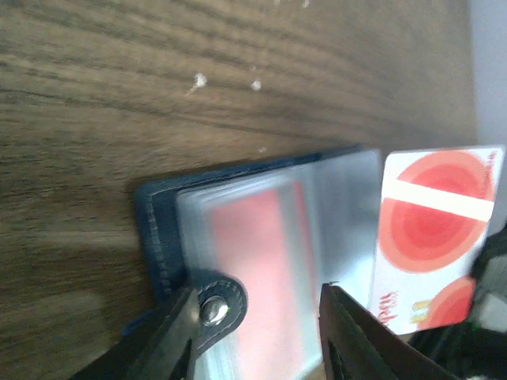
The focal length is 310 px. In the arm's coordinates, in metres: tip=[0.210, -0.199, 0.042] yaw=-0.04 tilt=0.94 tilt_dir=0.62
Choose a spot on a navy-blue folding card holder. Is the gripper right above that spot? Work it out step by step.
Navy-blue folding card holder: pixel (158, 229)
Spot straight below the gripper: (221, 296)
Error right in the picture ≈ -0.019 m
Error up in the picture ≈ 0.023 m
Picture right, in the arm's axes = (cos(yaw), sin(yaw)) = (cos(-0.04), sin(-0.04)) = (0.999, -0.040)
Picture up, in the arm's axes = (-sin(yaw), cos(yaw)) = (0.040, 0.999)
Move = error right · picture right + error up · picture up = -0.019 · (0.999, -0.040) + 0.023 · (0.040, 0.999) = (-0.018, 0.024) m
New position = tip + move = (0.210, -0.199) + (-0.018, 0.024) = (0.192, -0.175) m
Length of the move = √((-0.018)² + 0.024²) = 0.030 m
Lined up (within 0.02 m)? 0.030 ≥ 0.02, so no
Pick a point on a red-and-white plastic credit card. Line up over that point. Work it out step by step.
Red-and-white plastic credit card: pixel (432, 237)
Spot straight below the gripper: (221, 296)
Error right in the picture ≈ 0.074 m
Error up in the picture ≈ 0.018 m
Picture right, in the arm's axes = (cos(yaw), sin(yaw)) = (cos(-0.04), sin(-0.04)) = (0.999, -0.040)
Picture up, in the arm's axes = (-sin(yaw), cos(yaw)) = (0.040, 0.999)
Move = error right · picture right + error up · picture up = 0.074 · (0.999, -0.040) + 0.018 · (0.040, 0.999) = (0.075, 0.015) m
New position = tip + move = (0.210, -0.199) + (0.075, 0.015) = (0.285, -0.184) m
Length of the move = √(0.075² + 0.015²) = 0.076 m
Lined up already (within 0.02 m)? 0.076 ≥ 0.02, so no
